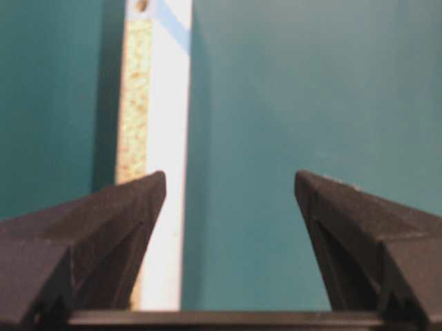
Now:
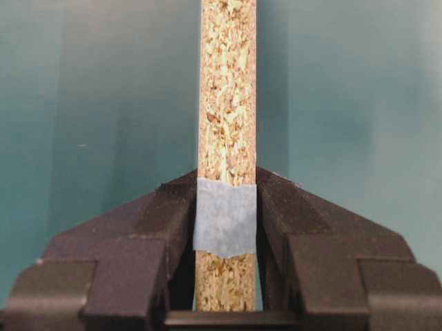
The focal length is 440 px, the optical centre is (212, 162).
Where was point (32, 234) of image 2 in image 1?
[366, 104]
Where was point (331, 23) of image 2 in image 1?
out of view
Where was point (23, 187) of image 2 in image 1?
[355, 69]
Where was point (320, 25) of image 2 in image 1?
out of view
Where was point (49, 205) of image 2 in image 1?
[377, 81]
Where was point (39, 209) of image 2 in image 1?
[369, 85]
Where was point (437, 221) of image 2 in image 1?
out of view
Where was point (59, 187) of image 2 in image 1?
[384, 67]
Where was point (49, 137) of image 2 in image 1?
[371, 30]
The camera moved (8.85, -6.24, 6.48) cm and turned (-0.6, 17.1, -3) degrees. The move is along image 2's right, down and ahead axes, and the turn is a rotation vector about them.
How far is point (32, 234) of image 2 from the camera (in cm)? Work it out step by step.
In image 1: (366, 104)
Lens distortion: small
Without the rotation = (366, 104) rotated by (0.6, -17.1, 3) degrees = (232, 107)
Disparity in x = 232 − 32 = 200 px
Pixels from centre = 232 − 212 = 20 px
Depth = (focal length × move right − pixels from centre × move ahead) ÷ disparity = (440 × 8.85 − 20 × 6.48) ÷ 200 = (3894 − 129.6) ÷ 200 = 3764.4 ÷ 200 = 18.8 cm
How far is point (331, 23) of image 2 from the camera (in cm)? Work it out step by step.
In image 1: out of view, so can't triangulate
Depth by eye ≈ 20.7 cm
